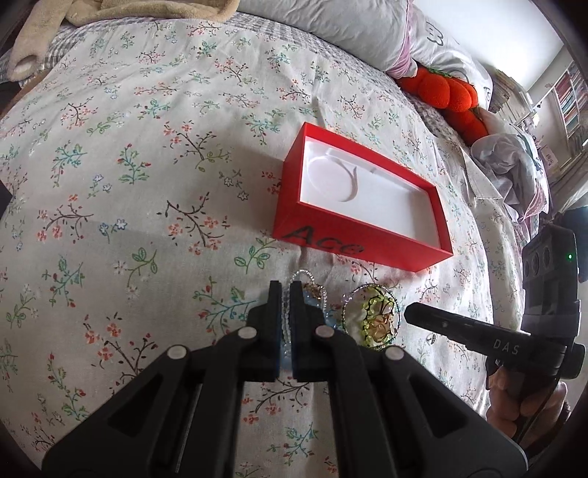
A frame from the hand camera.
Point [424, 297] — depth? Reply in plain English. In this image, the depth of point [424, 297] is roughly 8.9 inches.
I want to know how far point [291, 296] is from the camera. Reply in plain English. Relative to the camera, point [291, 296] sits at a depth of 4.1 inches.
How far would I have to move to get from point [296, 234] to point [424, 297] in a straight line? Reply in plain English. The real-world distance between point [296, 234] and point [424, 297] is approximately 7.2 inches.
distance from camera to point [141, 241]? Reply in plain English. In this image, the depth of point [141, 241] is roughly 5.5 inches.
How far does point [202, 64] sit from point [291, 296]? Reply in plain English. The segment joining point [291, 296] and point [202, 64] has a length of 14.9 inches.
